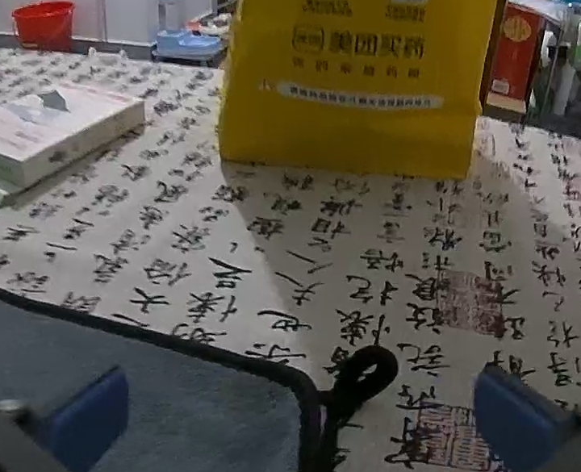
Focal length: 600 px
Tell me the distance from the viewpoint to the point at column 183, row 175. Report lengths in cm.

It's 40.5 cm away.

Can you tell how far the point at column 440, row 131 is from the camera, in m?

The point at column 440, row 131 sits about 0.396 m away.

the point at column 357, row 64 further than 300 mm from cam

Yes

